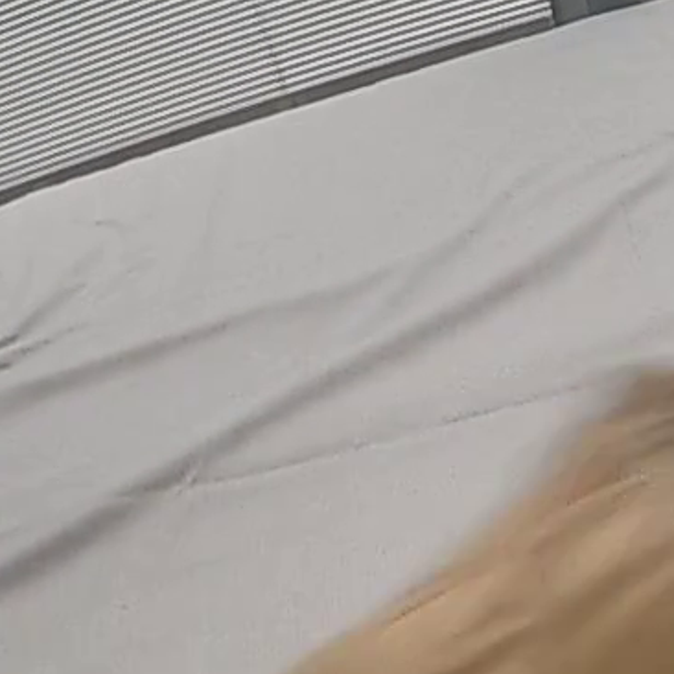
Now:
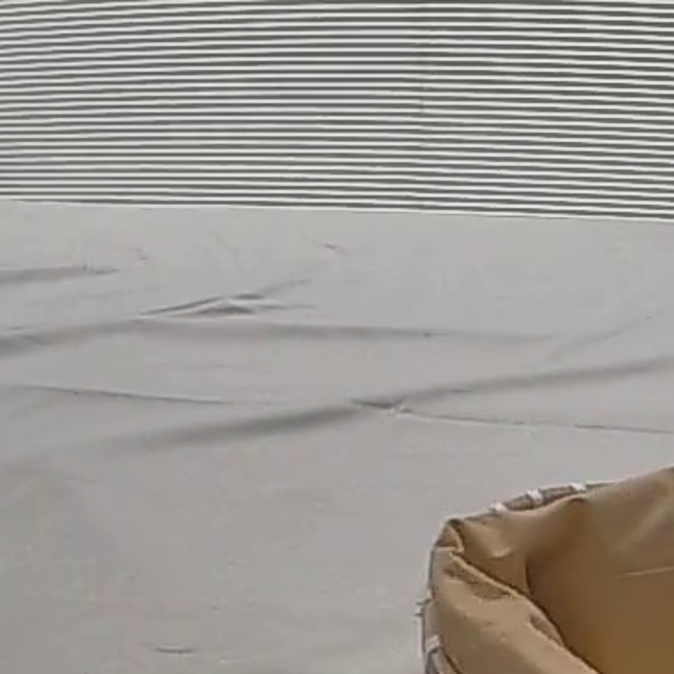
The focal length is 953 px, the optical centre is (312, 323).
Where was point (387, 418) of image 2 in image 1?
[178, 500]
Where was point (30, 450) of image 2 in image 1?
out of view
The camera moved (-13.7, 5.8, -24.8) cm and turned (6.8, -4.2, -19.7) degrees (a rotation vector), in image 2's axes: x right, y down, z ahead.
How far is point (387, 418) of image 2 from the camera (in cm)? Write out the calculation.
Same point in image 1: (178, 500)
Lens distortion: small
Without the rotation = (178, 500) rotated by (-6.8, 4.2, 19.7) degrees = (173, 570)
Shift in x = 173 - 387 = -214 px
Pixels from centre = 173 - 312 = -139 px
Depth = (focal length · move right - pixels from centre · move ahead) / shift = (953 · (-13.7) - (-139) · (-24.8)) / (-214) = (-13056.1 - 3447.2) / (-214) = -16503.3 / (-214) = 77.1 cm
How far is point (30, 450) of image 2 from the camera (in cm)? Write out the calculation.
Same point in image 1: out of view, so can't triangulate
Depth ≈ 72.4 cm
